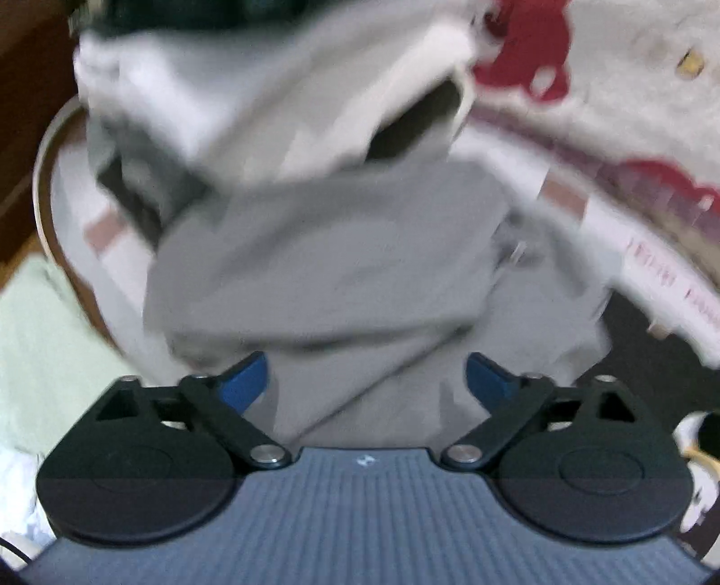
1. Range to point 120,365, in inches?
9 in
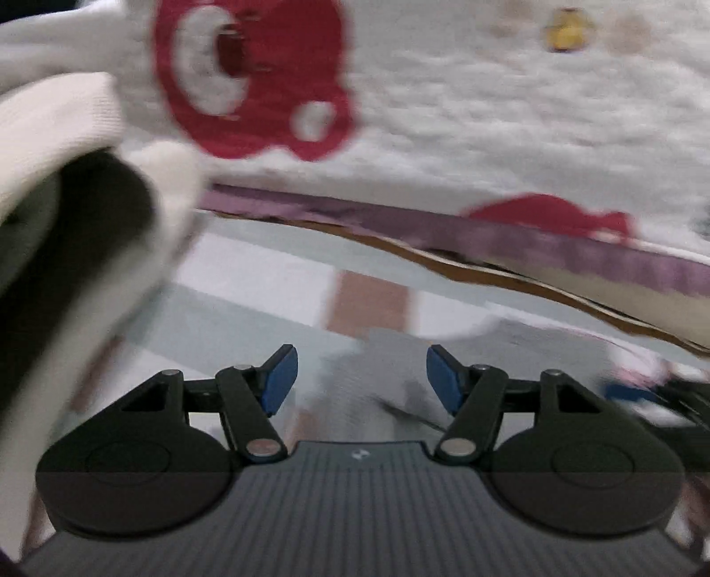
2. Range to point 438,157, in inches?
10 in
